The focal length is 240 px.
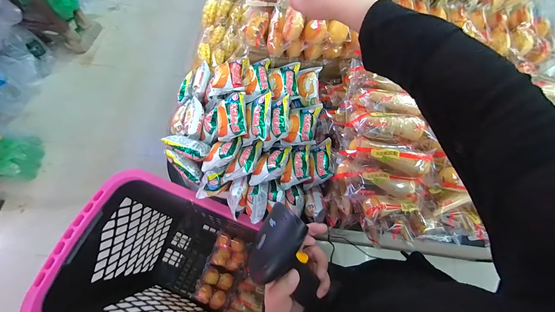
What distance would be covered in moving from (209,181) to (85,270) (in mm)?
444

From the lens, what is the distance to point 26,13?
1.409 metres

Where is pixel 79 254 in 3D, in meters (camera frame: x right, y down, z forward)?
(-0.470, 0.235, 0.561)

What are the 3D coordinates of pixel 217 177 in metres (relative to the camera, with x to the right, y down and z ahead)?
(-0.120, 0.042, 0.477)

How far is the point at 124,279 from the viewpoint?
0.746m

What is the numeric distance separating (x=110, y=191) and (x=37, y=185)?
129.4 cm

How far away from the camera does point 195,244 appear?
3.172ft

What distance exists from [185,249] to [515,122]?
3.396 feet

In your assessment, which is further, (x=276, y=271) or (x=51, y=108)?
(x=51, y=108)

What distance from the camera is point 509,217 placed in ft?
0.743

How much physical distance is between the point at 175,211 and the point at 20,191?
1.073m

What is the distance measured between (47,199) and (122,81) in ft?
2.798

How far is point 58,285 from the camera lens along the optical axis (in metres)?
0.525

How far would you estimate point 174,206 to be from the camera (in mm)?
975

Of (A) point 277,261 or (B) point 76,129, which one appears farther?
(B) point 76,129

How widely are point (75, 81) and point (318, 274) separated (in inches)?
77.84

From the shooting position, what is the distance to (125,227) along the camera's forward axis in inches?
26.80

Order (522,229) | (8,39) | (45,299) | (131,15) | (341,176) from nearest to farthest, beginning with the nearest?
(522,229) → (341,176) → (45,299) → (8,39) → (131,15)

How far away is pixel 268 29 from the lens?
0.512 m

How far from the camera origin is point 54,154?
1444 millimetres

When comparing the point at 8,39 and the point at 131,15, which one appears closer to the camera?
the point at 8,39

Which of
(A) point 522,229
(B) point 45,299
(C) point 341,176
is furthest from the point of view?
(B) point 45,299

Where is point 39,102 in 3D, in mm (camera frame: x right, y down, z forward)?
(-1425, -322, 1413)
